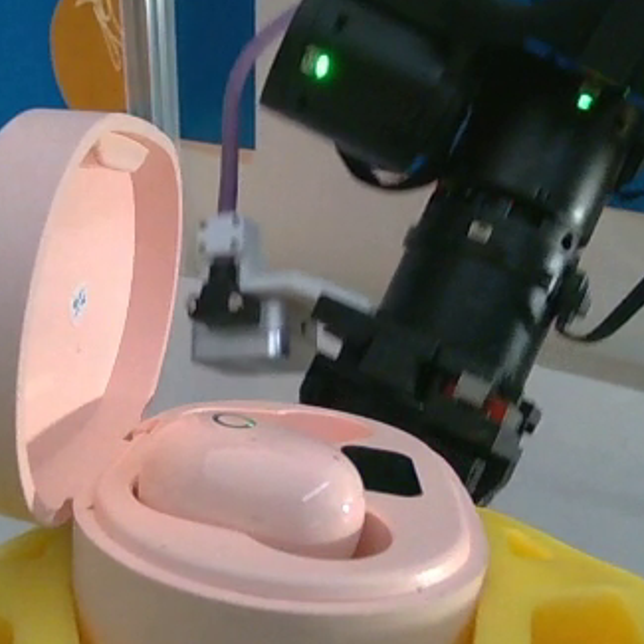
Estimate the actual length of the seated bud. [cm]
~2.1cm
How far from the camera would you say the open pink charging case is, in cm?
~5.7cm
